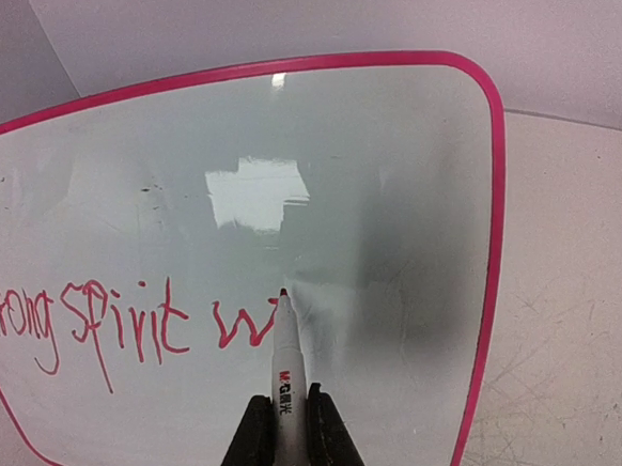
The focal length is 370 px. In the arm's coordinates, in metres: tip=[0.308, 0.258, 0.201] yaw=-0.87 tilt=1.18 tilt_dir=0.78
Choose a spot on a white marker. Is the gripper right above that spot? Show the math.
White marker: at (290, 390)
Spot straight below the gripper: (296, 408)
Error right in the image ≈ -0.001 m
Error up in the image ≈ 0.003 m
Image right, in the arm's axes = (cos(yaw), sin(yaw)) = (cos(-0.87), sin(-0.87)) = (0.645, -0.764)
Image up, in the arm's axes = (-sin(yaw), cos(yaw)) = (0.764, 0.645)
Move = error right × image right + error up × image up = -0.001 × (0.645, -0.764) + 0.003 × (0.764, 0.645) = (0.002, 0.003) m
New position = tip + move = (0.308, 0.258) + (0.002, 0.003) = (0.310, 0.261) m
Length of the move = √(0.002² + 0.003²) = 0.004 m
Lined up (within 0.02 m)? 0.004 < 0.02, so yes
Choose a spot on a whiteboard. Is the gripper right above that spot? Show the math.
Whiteboard: at (136, 221)
Spot straight below the gripper: (296, 408)
Error right in the image ≈ -0.077 m
Error up in the image ≈ 0.087 m
Image right, in the arm's axes = (cos(yaw), sin(yaw)) = (cos(-0.87), sin(-0.87)) = (0.645, -0.764)
Image up, in the arm's axes = (-sin(yaw), cos(yaw)) = (0.764, 0.645)
Move = error right × image right + error up × image up = -0.077 × (0.645, -0.764) + 0.087 × (0.764, 0.645) = (0.017, 0.115) m
New position = tip + move = (0.308, 0.258) + (0.017, 0.115) = (0.325, 0.373) m
Length of the move = √(0.017² + 0.115²) = 0.116 m
Lined up (within 0.02 m)? 0.116 ≥ 0.02, so no
